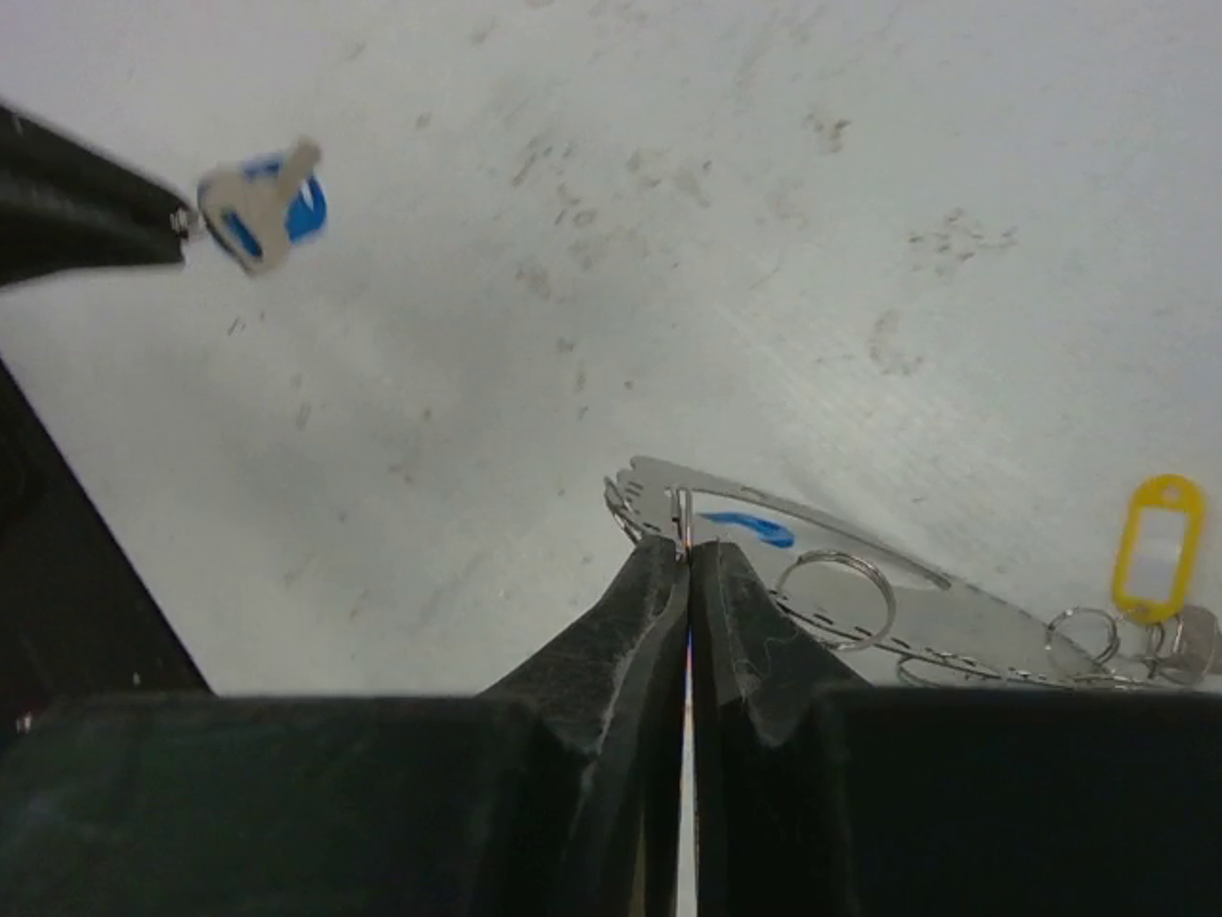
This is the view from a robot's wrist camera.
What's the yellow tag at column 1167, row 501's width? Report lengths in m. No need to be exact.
0.02 m
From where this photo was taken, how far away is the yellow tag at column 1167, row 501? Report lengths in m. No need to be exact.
0.28 m
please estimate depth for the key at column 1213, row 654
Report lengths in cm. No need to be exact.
27 cm
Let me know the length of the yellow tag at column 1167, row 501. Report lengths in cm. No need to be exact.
5 cm
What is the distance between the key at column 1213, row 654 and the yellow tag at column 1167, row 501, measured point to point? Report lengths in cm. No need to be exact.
5 cm
